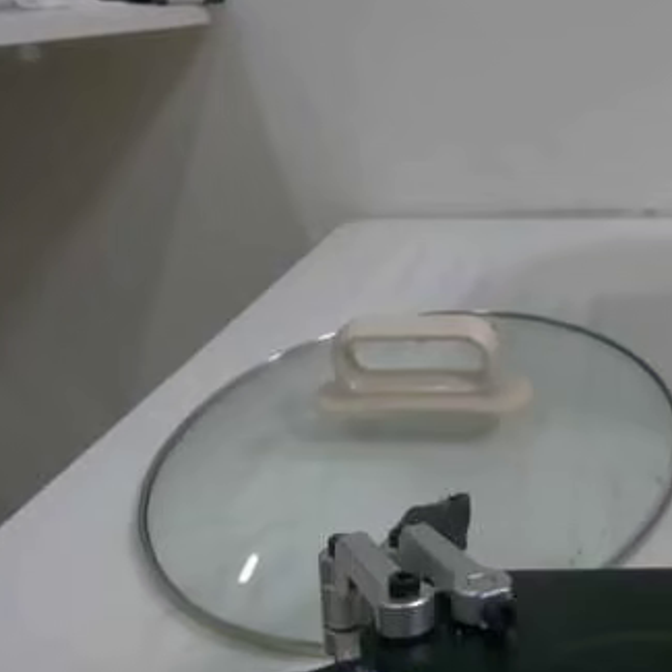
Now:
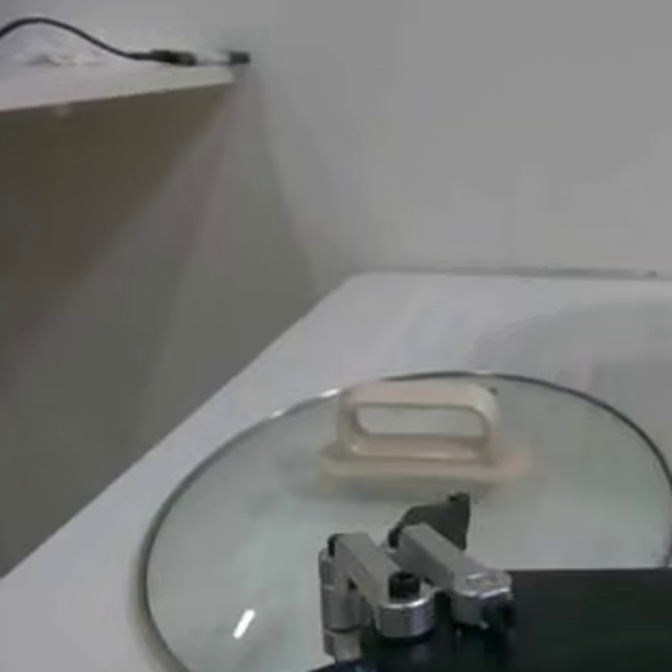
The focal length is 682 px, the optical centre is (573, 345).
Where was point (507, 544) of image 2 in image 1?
[508, 483]
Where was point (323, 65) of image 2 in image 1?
[302, 1]
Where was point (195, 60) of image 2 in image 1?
[167, 0]
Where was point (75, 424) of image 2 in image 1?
[75, 385]
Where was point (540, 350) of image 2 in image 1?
[538, 288]
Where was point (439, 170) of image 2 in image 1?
[427, 109]
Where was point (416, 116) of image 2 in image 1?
[401, 53]
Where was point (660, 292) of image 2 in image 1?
[659, 228]
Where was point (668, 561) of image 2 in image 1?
out of view
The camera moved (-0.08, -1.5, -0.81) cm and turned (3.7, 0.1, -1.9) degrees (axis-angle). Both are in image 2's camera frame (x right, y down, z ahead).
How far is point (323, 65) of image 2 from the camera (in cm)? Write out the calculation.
Match in image 1: (302, 1)
Lens distortion: small
Corrected for the turn = (302, 1) rotated by (-3.7, -0.1, 1.9) degrees = (319, 46)
Parallax in y = 46 - 65 = -19 px
Pixels from centre = 46 - 345 = -299 px
Depth = (focal length × move down - pixels from centre × move ahead) / parallax = (682 × (-1.5) - (-299) × (-0.81)) / (-19) = (-1023 - 242.19) / (-19) = -1265.19 / (-19) = 66.6 cm
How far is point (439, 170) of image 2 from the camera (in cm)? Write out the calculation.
Match in image 1: (427, 109)
Lens distortion: small
Corrected for the turn = (427, 109) rotated by (-3.7, -0.1, 1.9) degrees = (436, 153)
Parallax in y = 153 - 170 = -17 px
Pixels from centre = 153 - 345 = -192 px
Depth = (focal length × move down - pixels from centre × move ahead) / parallax = (682 × (-1.5) - (-192) × (-0.81)) / (-17) = (-1023 - 155.52) / (-17) = -1178.52 / (-17) = 69.3 cm
